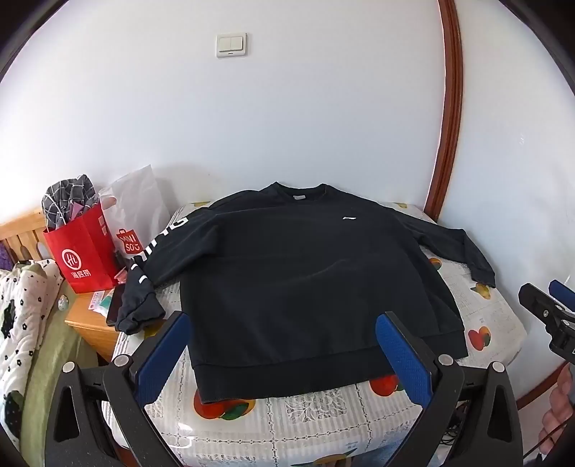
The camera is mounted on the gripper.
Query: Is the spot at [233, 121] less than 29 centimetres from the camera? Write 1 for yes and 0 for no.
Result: 0
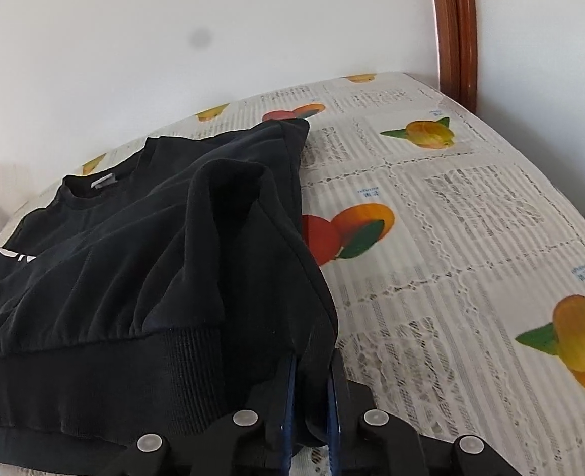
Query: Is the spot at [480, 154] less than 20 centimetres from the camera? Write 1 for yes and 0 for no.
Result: 0
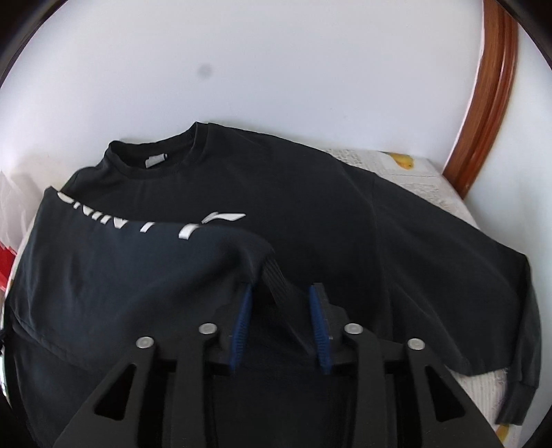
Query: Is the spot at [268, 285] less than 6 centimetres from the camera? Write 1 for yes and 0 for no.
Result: 0
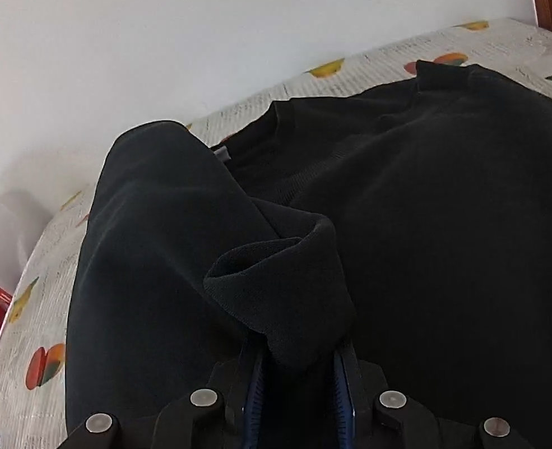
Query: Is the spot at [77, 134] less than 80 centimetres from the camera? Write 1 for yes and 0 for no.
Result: 1
